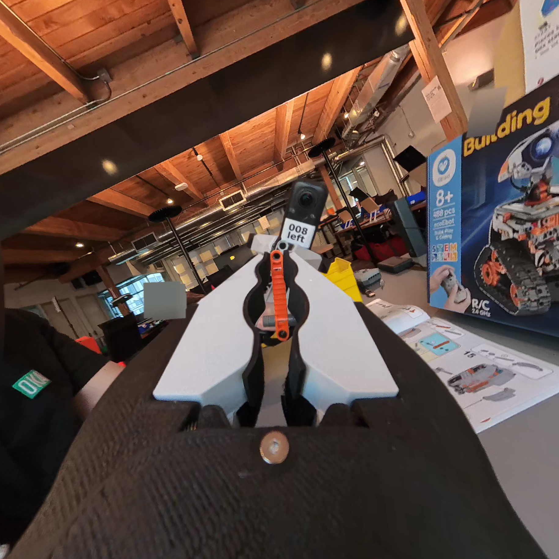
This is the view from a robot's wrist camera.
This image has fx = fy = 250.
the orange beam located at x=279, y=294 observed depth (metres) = 0.135
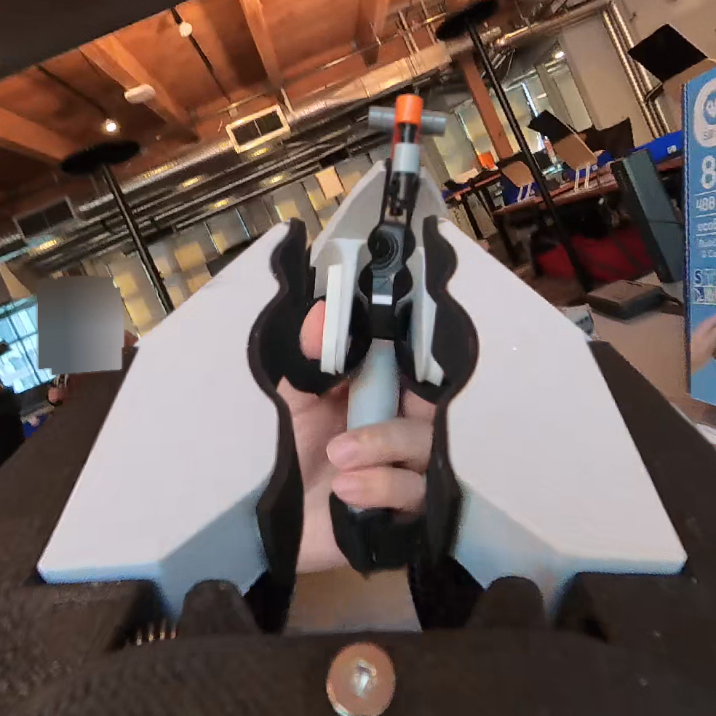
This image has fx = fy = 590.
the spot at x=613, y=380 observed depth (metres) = 0.087
